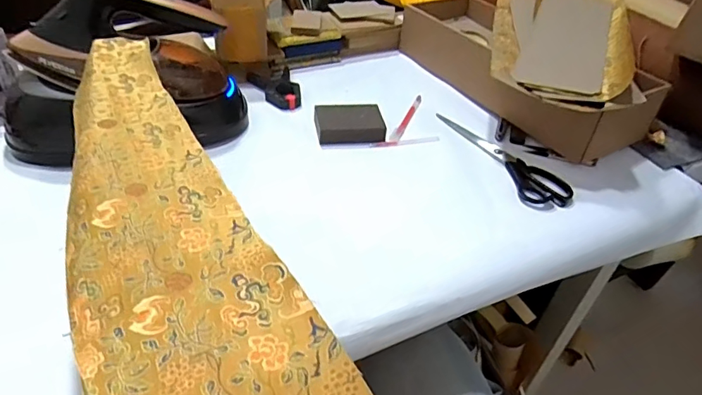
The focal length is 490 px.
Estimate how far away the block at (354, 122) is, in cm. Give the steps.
Opposite edges: (315, 125), (384, 122)
True span across the line of sight: about 10.4 cm
Apparent span = sqrt((384 - 315)^2 + (125 - 122)^2) = 69 px
Distance from the camera = focal length * true span / apparent span = 490 * 10.4 / 69 = 73.9 cm
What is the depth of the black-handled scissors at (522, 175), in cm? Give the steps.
Opposite edges: (436, 116), (572, 188)
True span across the line of sight: about 22.0 cm
Apparent span = sqrt((572 - 436)^2 + (188 - 116)^2) = 154 px
Distance from the camera = focal length * true span / apparent span = 490 * 22.0 / 154 = 70.0 cm
